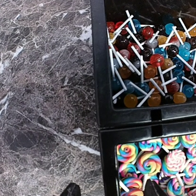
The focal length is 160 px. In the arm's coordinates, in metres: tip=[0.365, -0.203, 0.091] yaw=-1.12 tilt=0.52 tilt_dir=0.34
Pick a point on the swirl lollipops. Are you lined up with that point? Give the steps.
Swirl lollipops: at (169, 162)
Where the gripper would land: (112, 187)
Offset right in the image ~ 0.065 m
Offset up in the image ~ -0.004 m
Image right, in the arm's axes = (cos(yaw), sin(yaw)) = (cos(-1.12), sin(-1.12)) = (0.436, -0.900)
Image up, in the arm's axes = (-sin(yaw), cos(yaw)) = (0.900, 0.436)
Move = offset right * image right + offset up * image up = 0.065 * (0.436, -0.900) + (-0.004) * (0.900, 0.436) = (0.025, -0.060) m
Target = tip + move = (0.365, -0.203) + (0.025, -0.060) = (0.390, -0.263) m
Distance to move = sqrt(0.025**2 + (-0.060)**2) = 0.065 m
Lined up (within 0.02 m)? 0.065 >= 0.02, so no
